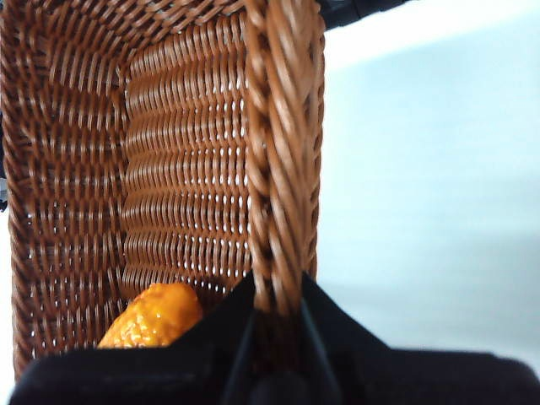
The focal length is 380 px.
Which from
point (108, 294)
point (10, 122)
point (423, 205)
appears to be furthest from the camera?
point (423, 205)

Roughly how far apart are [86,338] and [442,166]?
27.2 cm

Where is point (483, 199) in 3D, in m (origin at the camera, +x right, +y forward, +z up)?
(0.147, 0.271, 0.001)

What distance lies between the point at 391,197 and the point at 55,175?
240 mm

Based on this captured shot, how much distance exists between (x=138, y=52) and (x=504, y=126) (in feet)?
0.844

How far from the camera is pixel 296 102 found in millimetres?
102

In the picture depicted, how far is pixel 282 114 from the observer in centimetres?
10.1

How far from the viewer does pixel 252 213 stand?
105 mm

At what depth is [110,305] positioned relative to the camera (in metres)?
0.230

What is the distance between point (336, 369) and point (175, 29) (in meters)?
0.193

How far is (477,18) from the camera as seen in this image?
326 millimetres

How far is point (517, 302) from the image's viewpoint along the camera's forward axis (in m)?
0.238

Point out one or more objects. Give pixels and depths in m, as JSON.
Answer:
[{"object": "corn", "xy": [153, 316], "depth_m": 0.165}, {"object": "basket", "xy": [170, 152], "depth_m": 0.208}]

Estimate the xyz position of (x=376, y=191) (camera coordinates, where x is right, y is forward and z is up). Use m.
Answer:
(0.085, 0.324, 0.009)

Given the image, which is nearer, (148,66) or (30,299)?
(30,299)

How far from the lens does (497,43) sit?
30.7 centimetres

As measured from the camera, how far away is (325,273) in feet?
1.072

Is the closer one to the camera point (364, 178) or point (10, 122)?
point (10, 122)
